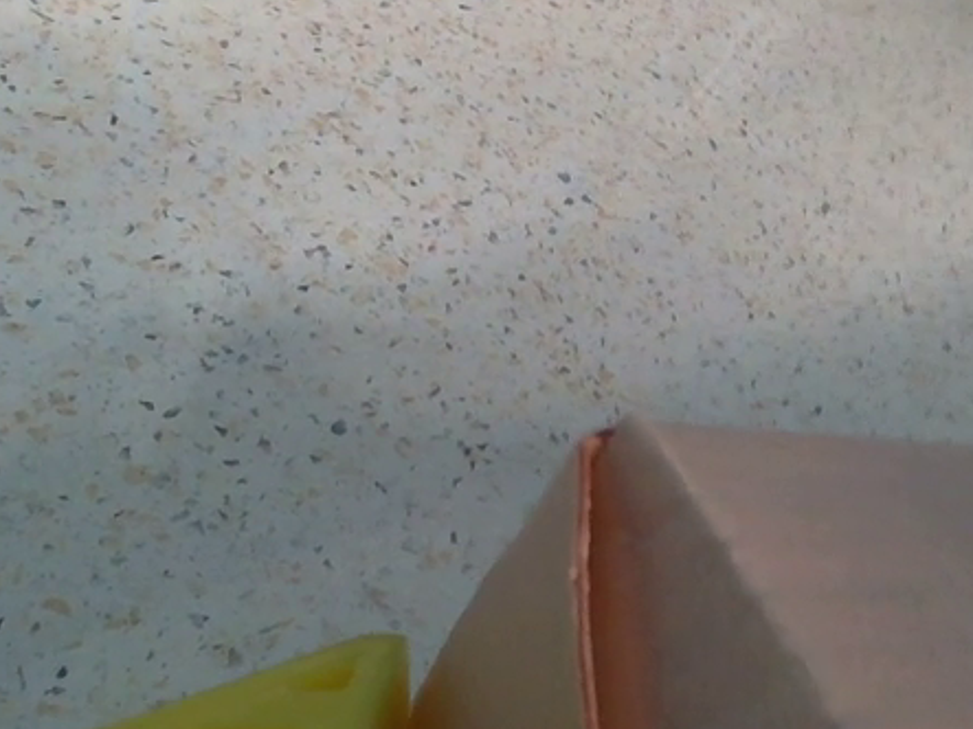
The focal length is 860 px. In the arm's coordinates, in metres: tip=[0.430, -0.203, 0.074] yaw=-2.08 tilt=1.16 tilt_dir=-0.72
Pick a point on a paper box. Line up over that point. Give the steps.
Paper box: pixel (756, 662)
Spot straight below the gripper: (492, 679)
Gap right in the picture ≈ 0.002 m
Gap up in the picture ≈ -0.009 m
Picture right, in the arm's axes = (cos(yaw), sin(yaw)) = (cos(-2.08), sin(-2.08)) = (-0.487, -0.873)
Picture up, in the arm's axes = (-sin(yaw), cos(yaw)) = (0.873, -0.487)
Move = gap right * picture right + gap up * picture up = 0.002 * (-0.487, -0.873) + (-0.009) * (0.873, -0.487) = (-0.009, 0.003) m
New position = tip + move = (0.430, -0.203) + (-0.009, 0.003) = (0.421, -0.200) m
Length of the move = sqrt((-0.009)^2 + 0.003^2) = 0.009 m
Lined up already (within 0.02 m)? 0.009 < 0.02, so yes
